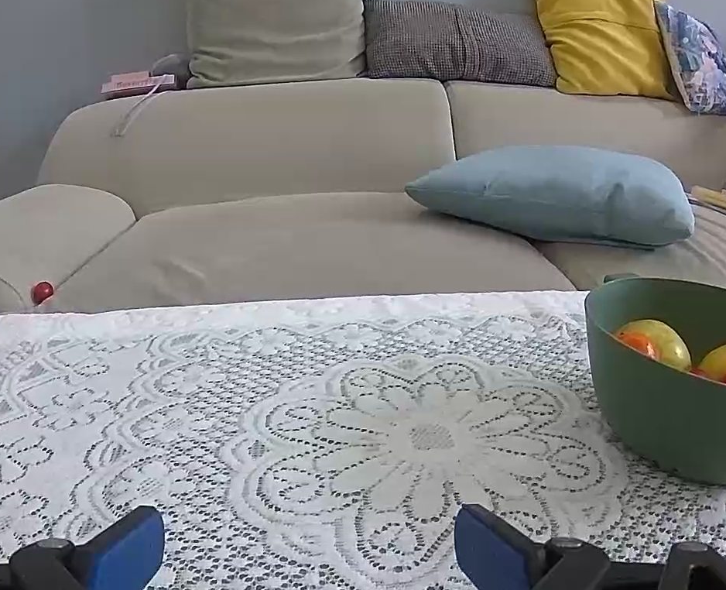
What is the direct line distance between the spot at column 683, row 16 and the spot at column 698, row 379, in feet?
5ft

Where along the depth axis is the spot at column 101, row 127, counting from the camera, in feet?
4ft

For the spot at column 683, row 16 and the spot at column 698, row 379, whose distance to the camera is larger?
The spot at column 683, row 16

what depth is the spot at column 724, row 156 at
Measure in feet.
5ft

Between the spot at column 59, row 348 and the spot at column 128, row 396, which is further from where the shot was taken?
The spot at column 59, row 348

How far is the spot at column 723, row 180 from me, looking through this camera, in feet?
5ft

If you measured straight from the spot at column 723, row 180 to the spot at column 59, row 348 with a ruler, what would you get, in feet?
5ft

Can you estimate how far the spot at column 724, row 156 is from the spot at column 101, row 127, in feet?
5ft

